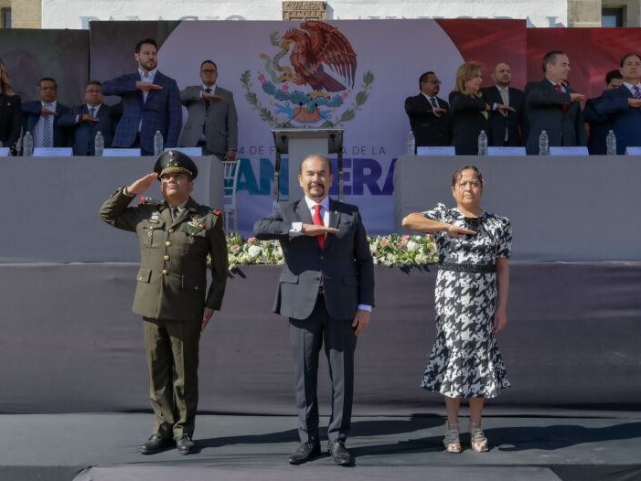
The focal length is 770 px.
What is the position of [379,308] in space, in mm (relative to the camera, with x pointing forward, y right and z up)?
(4571, 348, -405)

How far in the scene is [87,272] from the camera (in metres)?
4.58

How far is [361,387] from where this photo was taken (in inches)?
179

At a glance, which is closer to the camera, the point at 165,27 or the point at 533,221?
the point at 533,221

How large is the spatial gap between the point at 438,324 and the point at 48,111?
5731 millimetres

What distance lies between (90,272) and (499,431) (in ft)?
8.28

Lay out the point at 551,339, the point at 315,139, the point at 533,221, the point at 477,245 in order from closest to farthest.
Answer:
the point at 477,245, the point at 551,339, the point at 533,221, the point at 315,139

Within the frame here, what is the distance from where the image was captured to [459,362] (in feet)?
12.4

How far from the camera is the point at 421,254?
4.57 metres

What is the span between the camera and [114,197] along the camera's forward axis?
3853mm

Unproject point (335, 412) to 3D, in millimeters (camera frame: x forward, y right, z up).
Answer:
(3639, 69, -815)

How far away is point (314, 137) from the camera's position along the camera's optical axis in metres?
7.03

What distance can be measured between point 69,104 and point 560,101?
17.2ft

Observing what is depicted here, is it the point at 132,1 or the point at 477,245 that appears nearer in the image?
the point at 477,245

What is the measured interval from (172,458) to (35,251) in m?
2.29

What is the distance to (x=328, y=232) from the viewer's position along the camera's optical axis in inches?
143

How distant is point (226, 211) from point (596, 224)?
344 cm

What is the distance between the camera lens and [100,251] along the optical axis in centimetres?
533

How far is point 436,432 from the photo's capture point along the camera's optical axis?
13.9 feet

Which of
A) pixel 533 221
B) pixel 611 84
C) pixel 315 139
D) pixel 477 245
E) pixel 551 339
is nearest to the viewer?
pixel 477 245

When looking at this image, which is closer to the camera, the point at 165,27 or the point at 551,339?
the point at 551,339

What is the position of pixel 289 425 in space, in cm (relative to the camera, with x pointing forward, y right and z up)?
(437, -18, -105)

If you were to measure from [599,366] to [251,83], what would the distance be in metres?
5.22
